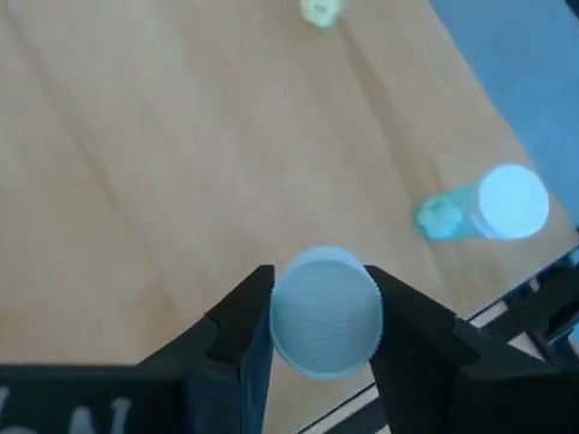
i need the depth for the round white cap at [513, 192]
No need to be exact. Don't use digits.
Fourteen centimetres.
Is the round white cap at [513, 192] small enough across to fit a 4.7 centimetres opening? (yes/no)
Yes.
